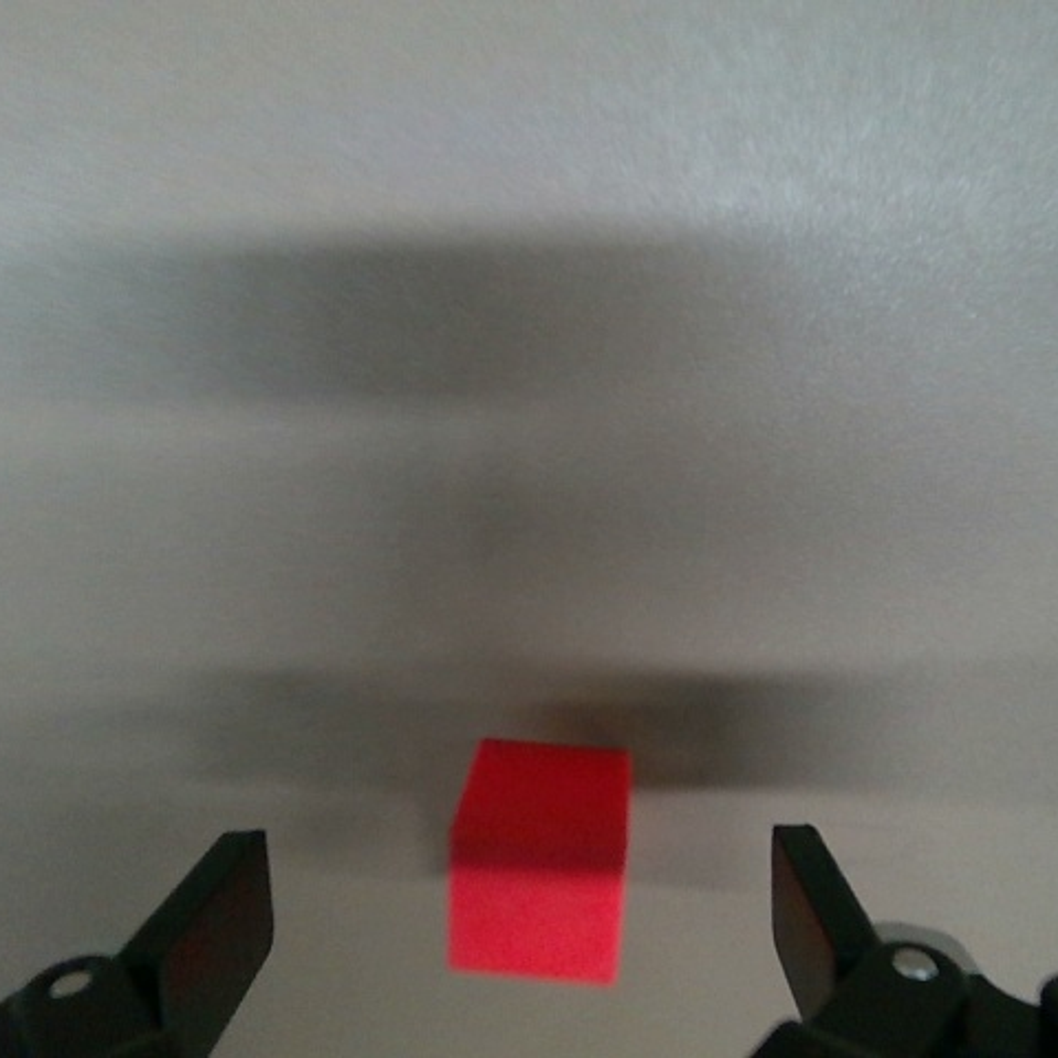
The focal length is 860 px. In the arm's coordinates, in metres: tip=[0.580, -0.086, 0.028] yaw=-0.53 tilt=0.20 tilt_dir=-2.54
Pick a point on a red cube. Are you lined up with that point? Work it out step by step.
Red cube: pixel (541, 816)
Where the gripper would land: (523, 836)
Gap right in the picture ≈ 0.002 m
Gap up in the picture ≈ 0.000 m
Picture right, in the arm's axes = (cos(yaw), sin(yaw)) = (cos(-0.53), sin(-0.53)) = (0.863, -0.506)
Picture up, in the arm's axes = (-sin(yaw), cos(yaw)) = (0.506, 0.863)
Move = gap right * picture right + gap up * picture up = 0.002 * (0.863, -0.506) + 0.000 * (0.506, 0.863) = (0.002, -0.001) m
Goal = tip + move = (0.580, -0.086) + (0.002, -0.001) = (0.582, -0.087) m
Distance to move = sqrt(0.002^2 + (-0.001)^2) = 0.002 m
Lined up (within 0.02 m)? 0.002 < 0.02, so yes
